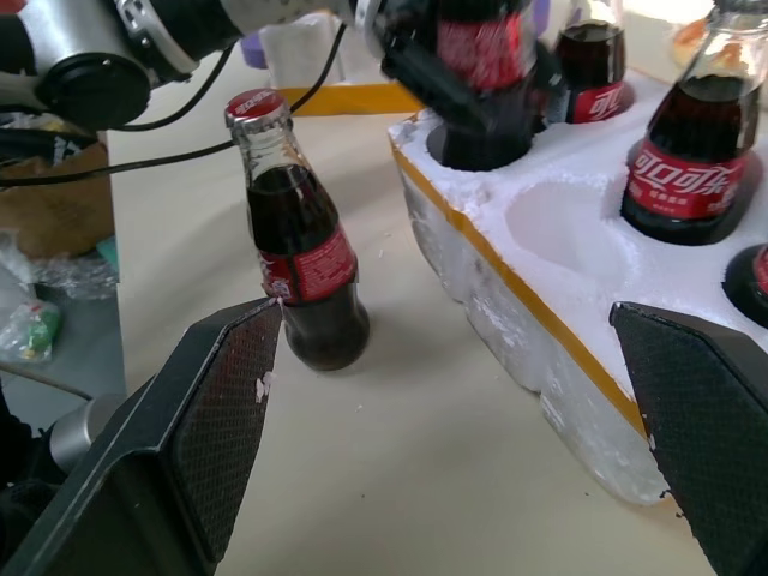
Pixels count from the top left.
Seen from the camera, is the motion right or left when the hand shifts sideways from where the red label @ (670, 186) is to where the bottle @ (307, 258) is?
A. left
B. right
A
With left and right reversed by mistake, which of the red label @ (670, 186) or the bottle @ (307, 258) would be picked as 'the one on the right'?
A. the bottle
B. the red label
A
